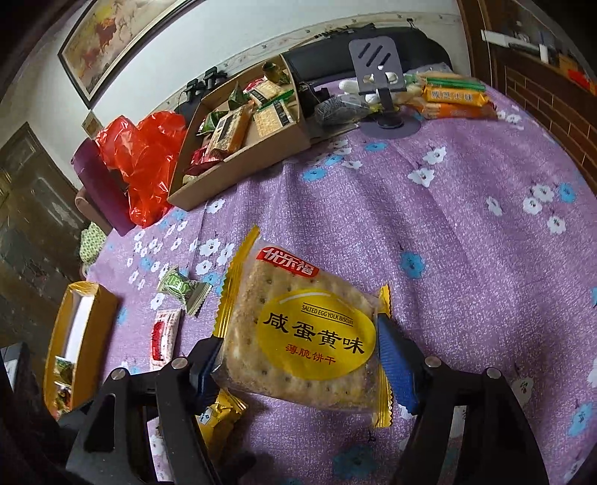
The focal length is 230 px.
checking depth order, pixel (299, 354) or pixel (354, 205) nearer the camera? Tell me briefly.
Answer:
The nearer one is pixel (299, 354).
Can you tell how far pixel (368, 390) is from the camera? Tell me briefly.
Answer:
Pixel (368, 390) sits about 3.7 inches away.
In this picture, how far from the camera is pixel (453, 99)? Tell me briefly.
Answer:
7.5 inches or so.
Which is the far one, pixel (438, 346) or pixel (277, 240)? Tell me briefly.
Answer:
pixel (277, 240)
